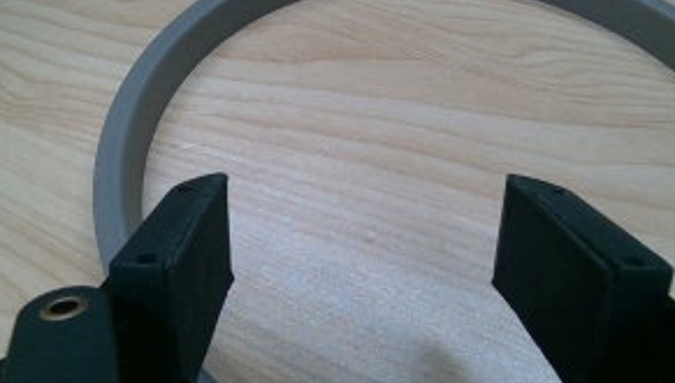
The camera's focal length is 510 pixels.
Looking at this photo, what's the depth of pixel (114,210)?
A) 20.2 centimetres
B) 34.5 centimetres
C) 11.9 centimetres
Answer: C)
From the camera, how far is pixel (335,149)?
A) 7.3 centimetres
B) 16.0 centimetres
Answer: B)
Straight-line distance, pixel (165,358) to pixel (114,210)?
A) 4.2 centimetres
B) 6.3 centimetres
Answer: B)
